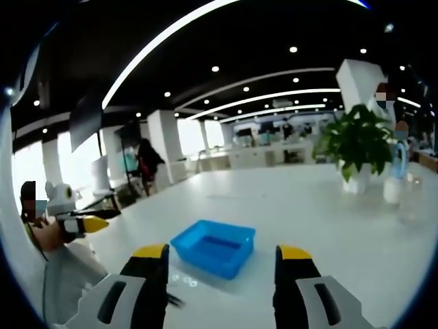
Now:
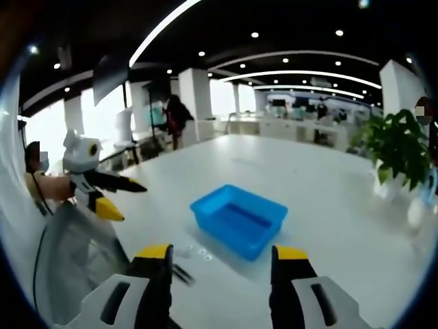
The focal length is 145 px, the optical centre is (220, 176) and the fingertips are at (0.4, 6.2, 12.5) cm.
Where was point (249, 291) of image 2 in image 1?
[234, 306]
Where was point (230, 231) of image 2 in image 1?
[207, 256]
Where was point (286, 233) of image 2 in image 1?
[260, 251]
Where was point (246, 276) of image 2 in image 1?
[228, 293]
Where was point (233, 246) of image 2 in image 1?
[212, 270]
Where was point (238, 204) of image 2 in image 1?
[212, 235]
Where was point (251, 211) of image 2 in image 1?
[225, 239]
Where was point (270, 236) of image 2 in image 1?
[245, 255]
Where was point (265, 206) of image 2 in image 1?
[235, 232]
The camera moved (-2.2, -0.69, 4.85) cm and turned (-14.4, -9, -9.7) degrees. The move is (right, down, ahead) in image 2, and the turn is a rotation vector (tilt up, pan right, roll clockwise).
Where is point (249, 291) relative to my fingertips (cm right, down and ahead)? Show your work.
In image 1: (234, 306)
Lens distortion: too large to triangulate
Depth by eye: about 16.6 cm
Right of the camera: about 4.4 cm
Down from the camera: about 17.5 cm
From the fingertips = (right, down, depth) - fingertips = (4.4, 17.5, 16.6) - (0.4, 6.2, 12.5) = (4.0, 11.3, 4.1) cm
Is that point where the fingertips would close? no
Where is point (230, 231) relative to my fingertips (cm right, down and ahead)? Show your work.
In image 1: (207, 256)
Lens distortion: too large to triangulate
Depth by eye: about 22.9 cm
Right of the camera: about 1.7 cm
Down from the camera: about 9.2 cm
From the fingertips = (right, down, depth) - fingertips = (1.7, 9.2, 22.9) - (0.4, 6.2, 12.5) = (1.3, 3.0, 10.4) cm
Is that point where the fingertips would close? no
